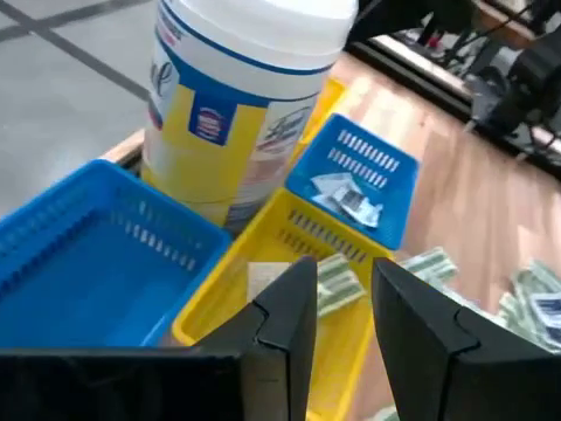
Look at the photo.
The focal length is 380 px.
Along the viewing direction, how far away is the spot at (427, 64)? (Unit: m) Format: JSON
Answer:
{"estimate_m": 0.752}
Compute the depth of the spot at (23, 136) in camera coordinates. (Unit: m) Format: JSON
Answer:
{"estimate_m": 1.376}
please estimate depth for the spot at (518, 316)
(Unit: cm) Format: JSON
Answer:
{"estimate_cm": 38.7}
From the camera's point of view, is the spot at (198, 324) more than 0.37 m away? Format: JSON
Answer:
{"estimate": false}
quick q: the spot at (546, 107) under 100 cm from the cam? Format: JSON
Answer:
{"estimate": true}
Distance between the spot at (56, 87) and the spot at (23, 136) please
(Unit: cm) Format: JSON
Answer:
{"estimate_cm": 31.2}
